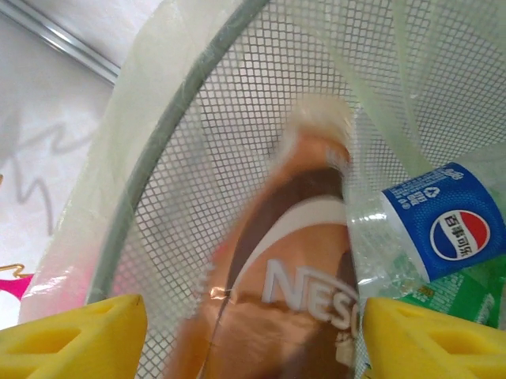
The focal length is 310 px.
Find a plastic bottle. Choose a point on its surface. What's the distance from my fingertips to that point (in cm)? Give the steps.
Where the fingertips would meet: at (254, 311), depth ~ 9.3 cm
Plastic bottle: at (406, 246), depth ~ 16.7 cm
Forward = object depth - fingertip depth = 16.7 - 9.3 = 7.4 cm
Right of the fingertips ~ 8.3 cm
Down from the fingertips ~ -0.6 cm
Straight-line distance = sqrt(forward**2 + right**2 + down**2) = sqrt(7.4**2 + 8.3**2 + (-0.6)**2) = 11.1 cm
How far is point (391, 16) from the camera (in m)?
0.14
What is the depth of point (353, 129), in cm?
17.3
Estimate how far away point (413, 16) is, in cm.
13.5
